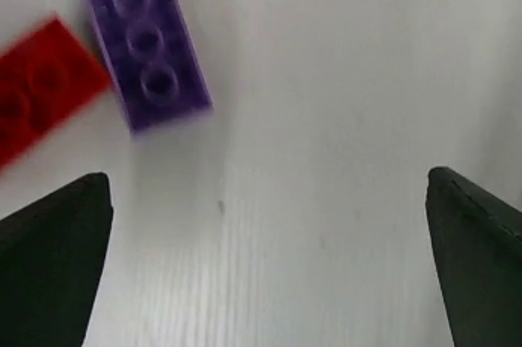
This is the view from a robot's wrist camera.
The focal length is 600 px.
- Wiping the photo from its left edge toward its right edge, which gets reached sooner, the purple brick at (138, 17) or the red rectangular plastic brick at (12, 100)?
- the red rectangular plastic brick
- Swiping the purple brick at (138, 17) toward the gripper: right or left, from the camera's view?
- right
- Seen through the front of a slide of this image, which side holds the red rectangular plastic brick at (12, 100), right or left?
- left
